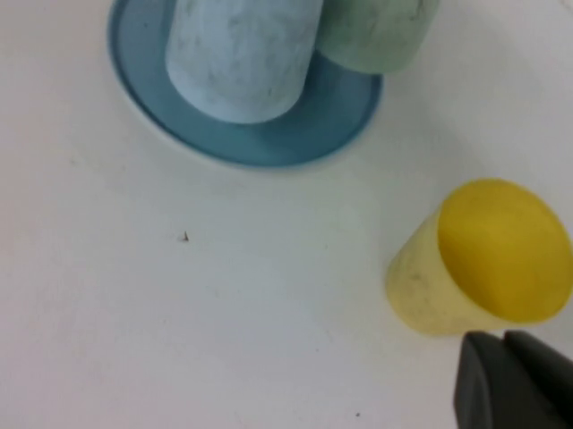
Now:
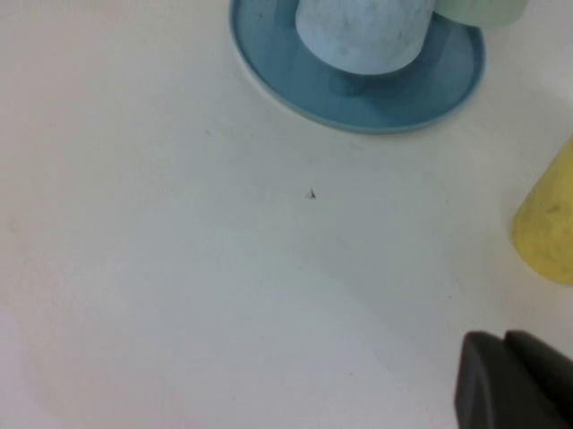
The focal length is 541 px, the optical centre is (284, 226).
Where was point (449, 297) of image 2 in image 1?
[313, 355]
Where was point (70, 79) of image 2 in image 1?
out of view
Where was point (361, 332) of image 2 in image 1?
[220, 394]
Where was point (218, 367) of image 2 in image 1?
out of view
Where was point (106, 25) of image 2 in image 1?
out of view
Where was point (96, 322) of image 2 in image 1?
out of view
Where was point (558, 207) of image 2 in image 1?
[417, 279]
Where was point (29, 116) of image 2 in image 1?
out of view
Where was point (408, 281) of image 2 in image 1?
[274, 339]
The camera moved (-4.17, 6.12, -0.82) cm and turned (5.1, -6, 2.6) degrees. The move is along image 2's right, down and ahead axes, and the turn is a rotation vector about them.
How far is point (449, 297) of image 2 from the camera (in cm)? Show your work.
Same point in image 1: (313, 355)
Lens distortion: small
Corrected for the turn = (313, 355) rotated by (-5.1, 6, -2.6) degrees = (379, 406)
Parallax in y = 406 − 297 = 109 px
Pixels from centre = 406 − 226 = 180 px
Depth = (focal length × move down − pixels from centre × move ahead) / parallax = (541 × 6.12 − 180 × (-0.82)) / 109 = (3310.92 − (-147.6)) / 109 = 3458.52 / 109 = 31.7 cm
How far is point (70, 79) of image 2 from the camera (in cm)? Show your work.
Same point in image 1: out of view, so can't triangulate
Depth by eye ≈ 35.0 cm
